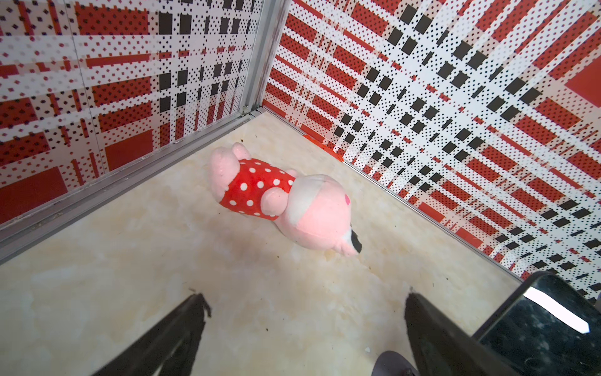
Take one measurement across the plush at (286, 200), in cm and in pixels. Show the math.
Real span ~ 17.3 cm
Opposite edges: (210, 172), (350, 224)
Apparent span = sqrt((350 - 210)**2 + (224 - 172)**2) = 149 px
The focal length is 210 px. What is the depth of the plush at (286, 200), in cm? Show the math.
Distance = focal length * real span / apparent span = 210 * 17.3 / 149 = 24.4 cm
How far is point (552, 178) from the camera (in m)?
0.423
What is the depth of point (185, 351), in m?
0.081
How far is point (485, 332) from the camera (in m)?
0.168
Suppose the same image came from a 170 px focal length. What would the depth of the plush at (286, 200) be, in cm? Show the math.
Distance = focal length * real span / apparent span = 170 * 17.3 / 149 = 19.7 cm
